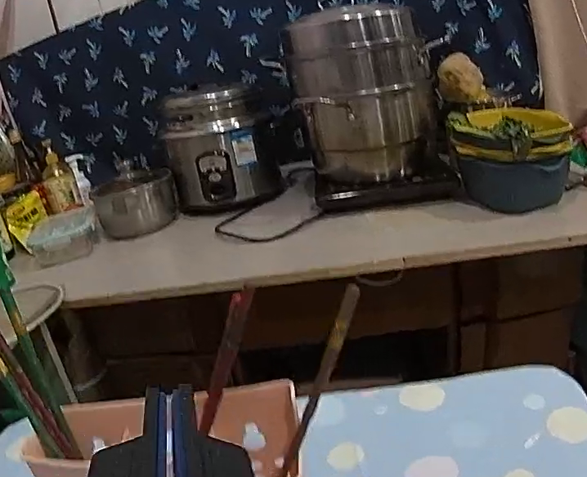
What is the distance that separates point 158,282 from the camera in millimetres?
798

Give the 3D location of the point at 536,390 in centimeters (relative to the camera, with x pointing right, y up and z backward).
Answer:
(26.0, -14.6, -46.6)

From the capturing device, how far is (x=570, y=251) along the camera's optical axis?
832mm

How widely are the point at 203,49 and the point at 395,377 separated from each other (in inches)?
37.27

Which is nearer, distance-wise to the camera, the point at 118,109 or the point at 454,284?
the point at 454,284

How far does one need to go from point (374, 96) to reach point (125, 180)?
0.539 m

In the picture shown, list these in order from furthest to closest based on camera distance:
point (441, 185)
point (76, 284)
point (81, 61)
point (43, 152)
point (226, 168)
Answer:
point (43, 152) → point (81, 61) → point (226, 168) → point (441, 185) → point (76, 284)

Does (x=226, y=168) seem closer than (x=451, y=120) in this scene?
No

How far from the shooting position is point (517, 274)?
0.853m

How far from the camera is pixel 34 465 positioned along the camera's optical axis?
27.7 cm

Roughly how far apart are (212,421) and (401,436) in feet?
0.721

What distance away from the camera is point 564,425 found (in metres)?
0.411

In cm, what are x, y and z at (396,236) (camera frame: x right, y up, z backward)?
(17.0, 0.5, -82.1)

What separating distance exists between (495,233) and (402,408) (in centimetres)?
40.3

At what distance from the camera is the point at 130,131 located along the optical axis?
1312mm

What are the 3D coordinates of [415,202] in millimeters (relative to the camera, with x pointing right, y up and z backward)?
(235, 69, -948)

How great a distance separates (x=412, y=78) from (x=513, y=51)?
0.381 meters

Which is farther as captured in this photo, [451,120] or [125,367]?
[125,367]

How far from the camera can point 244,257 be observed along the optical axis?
2.760ft

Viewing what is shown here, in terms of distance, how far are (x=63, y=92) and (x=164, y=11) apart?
37.1 centimetres

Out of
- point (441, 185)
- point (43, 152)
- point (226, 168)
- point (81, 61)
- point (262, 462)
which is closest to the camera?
point (262, 462)

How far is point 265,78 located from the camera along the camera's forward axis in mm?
1219

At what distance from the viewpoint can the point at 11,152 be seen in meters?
1.277
